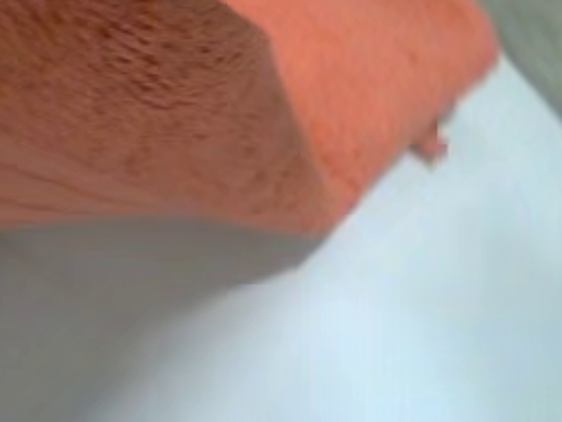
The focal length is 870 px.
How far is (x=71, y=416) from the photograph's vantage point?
0.601ft

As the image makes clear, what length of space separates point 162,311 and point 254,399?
1.27 inches

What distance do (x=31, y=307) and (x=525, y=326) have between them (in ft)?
0.753

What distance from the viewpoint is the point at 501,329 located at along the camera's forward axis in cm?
34.6

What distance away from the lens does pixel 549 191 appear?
1.624 ft

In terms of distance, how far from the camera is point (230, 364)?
0.746ft

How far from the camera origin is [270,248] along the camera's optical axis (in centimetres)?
26.8

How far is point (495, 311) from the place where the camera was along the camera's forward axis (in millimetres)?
352

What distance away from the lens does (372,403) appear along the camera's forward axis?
0.855ft

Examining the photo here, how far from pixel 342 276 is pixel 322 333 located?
0.099ft

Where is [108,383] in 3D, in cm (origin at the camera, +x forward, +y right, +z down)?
(19.5, -3.9, 3.8)

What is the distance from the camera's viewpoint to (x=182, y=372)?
0.213 metres

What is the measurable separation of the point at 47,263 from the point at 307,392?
82mm

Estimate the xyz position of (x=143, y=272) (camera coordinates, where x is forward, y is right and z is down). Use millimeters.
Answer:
(222, -36, 16)

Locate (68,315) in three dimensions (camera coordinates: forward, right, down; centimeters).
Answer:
(19.7, -4.9, 2.4)

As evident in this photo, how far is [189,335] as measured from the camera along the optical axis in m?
0.222
